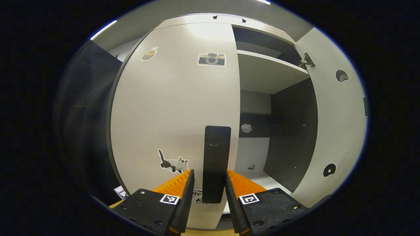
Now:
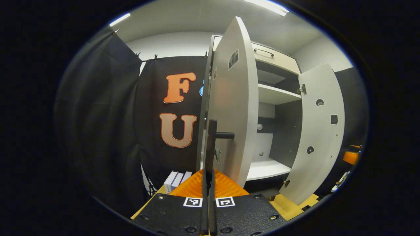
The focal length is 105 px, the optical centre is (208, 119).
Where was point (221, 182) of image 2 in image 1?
on the gripper
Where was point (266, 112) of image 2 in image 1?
[258, 107]
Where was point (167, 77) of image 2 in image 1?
hidden
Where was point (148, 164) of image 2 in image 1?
hidden
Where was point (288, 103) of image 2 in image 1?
[289, 89]
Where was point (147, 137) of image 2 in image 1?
hidden
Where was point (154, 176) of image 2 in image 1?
hidden
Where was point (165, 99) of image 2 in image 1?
hidden
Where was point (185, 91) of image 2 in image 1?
hidden
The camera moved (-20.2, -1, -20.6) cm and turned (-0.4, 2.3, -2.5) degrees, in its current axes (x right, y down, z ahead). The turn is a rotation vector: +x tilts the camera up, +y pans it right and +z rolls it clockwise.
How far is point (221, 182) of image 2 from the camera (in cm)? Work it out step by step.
Same point in image 1: it moves with the camera, so can't triangulate
Depth by eye: about 10.0 cm
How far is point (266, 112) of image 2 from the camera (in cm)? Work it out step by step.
Same point in image 1: (258, 107)
Lens distortion: too large to triangulate
Depth by eye: about 66.0 cm
